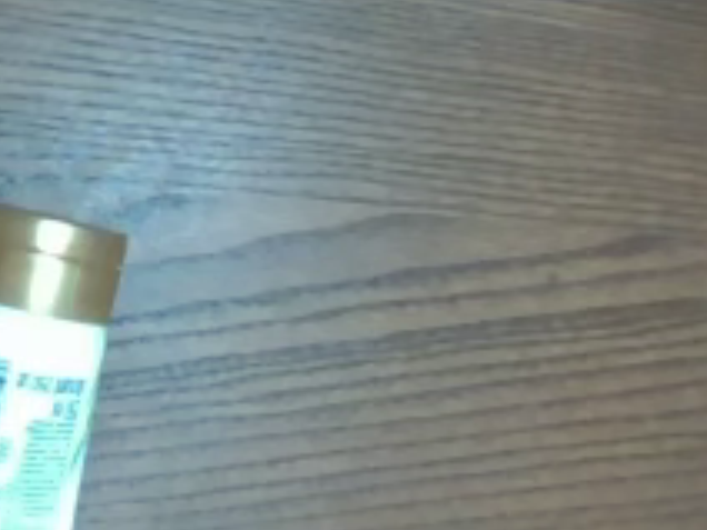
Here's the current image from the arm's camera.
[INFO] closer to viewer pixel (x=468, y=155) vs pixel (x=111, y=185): pixel (x=111, y=185)
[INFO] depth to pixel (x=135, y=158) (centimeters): 33.7
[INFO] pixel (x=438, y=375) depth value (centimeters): 38.0
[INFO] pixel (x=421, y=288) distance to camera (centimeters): 37.8
